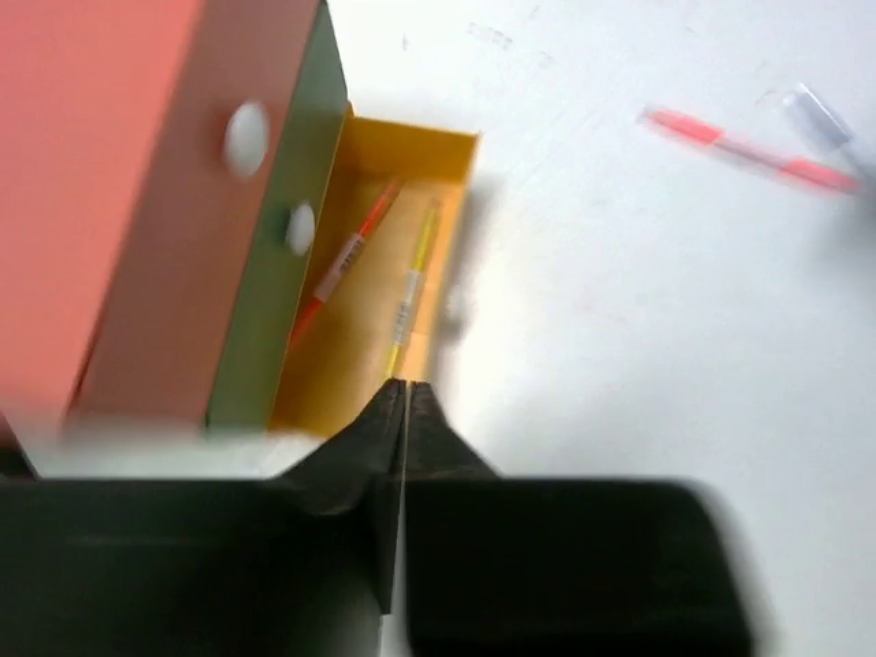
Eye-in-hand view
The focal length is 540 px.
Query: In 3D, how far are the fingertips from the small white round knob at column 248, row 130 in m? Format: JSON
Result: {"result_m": 0.095}
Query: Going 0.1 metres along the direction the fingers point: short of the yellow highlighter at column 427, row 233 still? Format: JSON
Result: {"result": true}
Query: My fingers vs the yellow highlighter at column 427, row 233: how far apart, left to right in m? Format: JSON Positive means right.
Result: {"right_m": 0.004}
